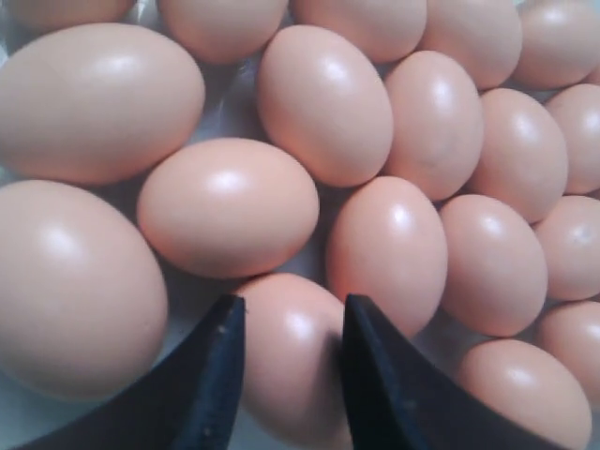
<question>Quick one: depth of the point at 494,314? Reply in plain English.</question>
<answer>Close to 16.9 centimetres.</answer>
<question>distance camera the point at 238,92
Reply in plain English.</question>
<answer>Close to 17.5 centimetres.</answer>
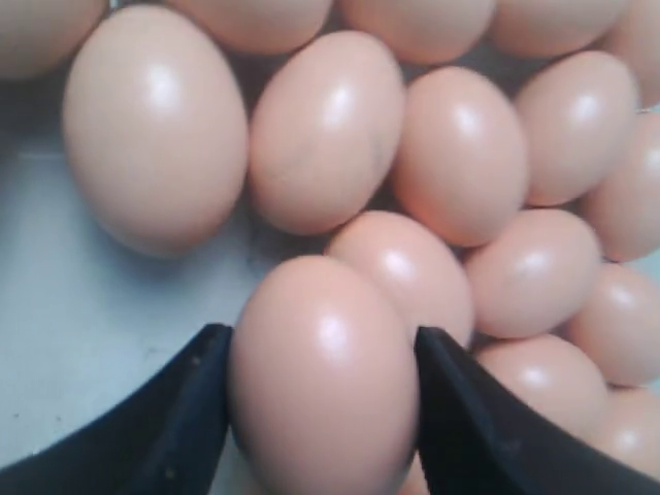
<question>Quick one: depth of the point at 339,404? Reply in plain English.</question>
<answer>Close to 9.3 centimetres.</answer>
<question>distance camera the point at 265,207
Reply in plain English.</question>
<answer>Close to 14.4 centimetres.</answer>
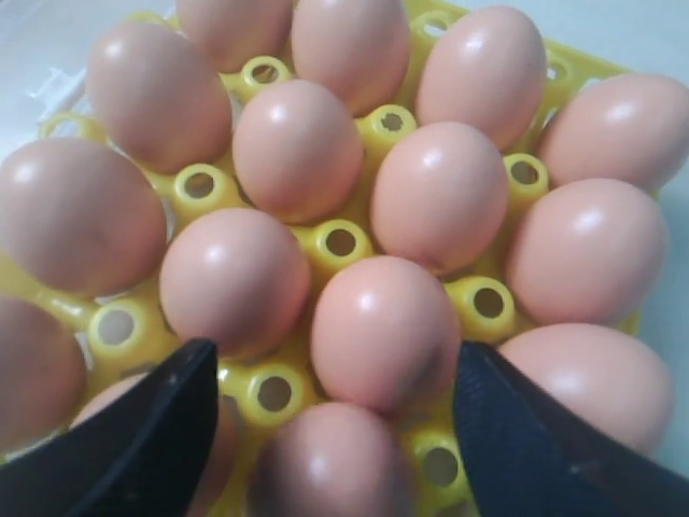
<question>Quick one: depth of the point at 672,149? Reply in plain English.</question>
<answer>Close to 16.3 centimetres.</answer>
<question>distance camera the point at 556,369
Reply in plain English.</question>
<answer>Close to 13.5 centimetres.</answer>
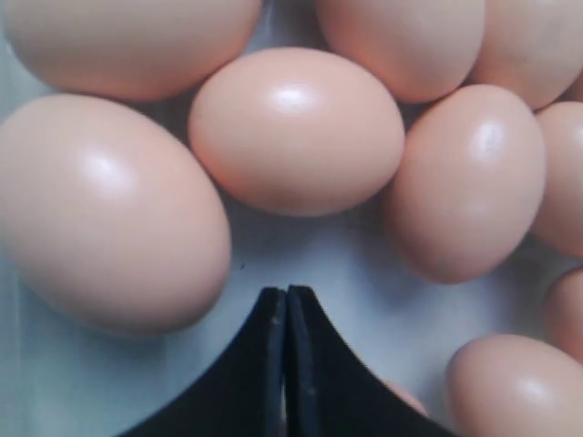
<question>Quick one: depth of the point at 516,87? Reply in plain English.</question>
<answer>Close to 13.6 centimetres.</answer>
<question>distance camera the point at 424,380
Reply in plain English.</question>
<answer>Close to 16.2 centimetres.</answer>
